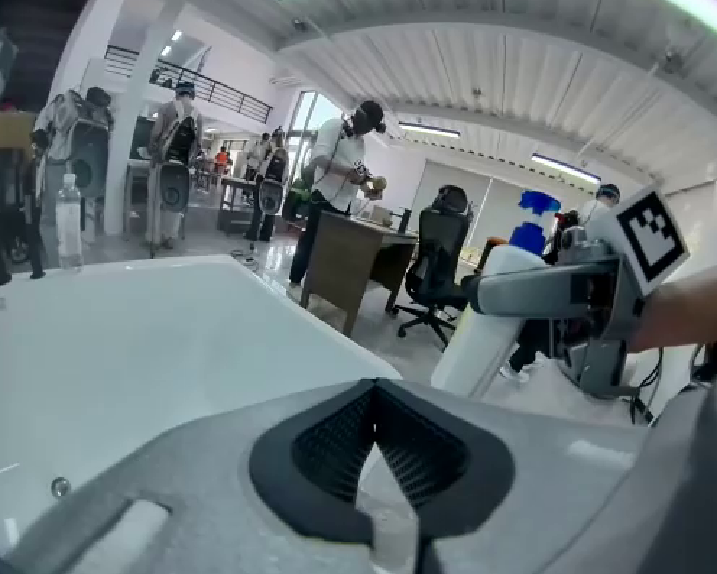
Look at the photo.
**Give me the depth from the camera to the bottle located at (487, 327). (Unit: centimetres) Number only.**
14.8

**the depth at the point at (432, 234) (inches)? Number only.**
60.1

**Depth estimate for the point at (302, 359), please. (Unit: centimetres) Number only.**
51.9

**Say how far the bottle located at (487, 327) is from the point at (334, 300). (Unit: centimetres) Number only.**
130.5

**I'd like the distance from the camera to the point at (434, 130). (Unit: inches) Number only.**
119.0

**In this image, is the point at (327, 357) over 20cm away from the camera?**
Yes.

